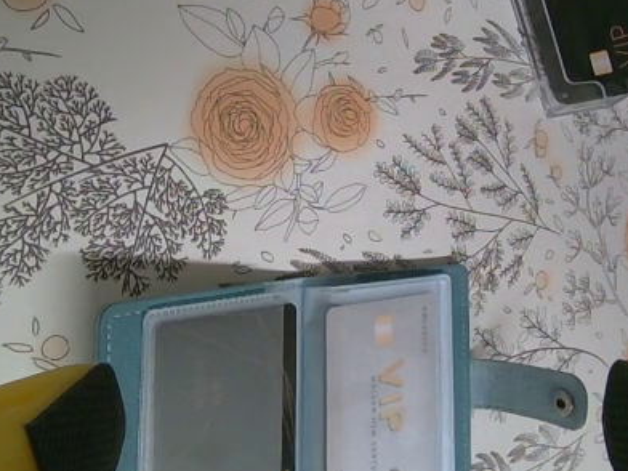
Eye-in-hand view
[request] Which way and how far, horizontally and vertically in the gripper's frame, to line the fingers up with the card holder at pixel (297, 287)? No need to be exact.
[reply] left: 2 centimeters / down: 6 centimeters
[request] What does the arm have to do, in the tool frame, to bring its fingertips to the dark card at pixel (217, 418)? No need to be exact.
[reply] left: 4 centimeters / down: 8 centimeters / forward: 7 centimeters
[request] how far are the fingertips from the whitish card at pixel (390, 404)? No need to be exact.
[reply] approx. 15 centimeters
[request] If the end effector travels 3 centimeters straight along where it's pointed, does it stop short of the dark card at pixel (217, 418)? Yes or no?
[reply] yes
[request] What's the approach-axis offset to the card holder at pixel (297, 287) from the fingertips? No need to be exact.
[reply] approx. 11 centimeters
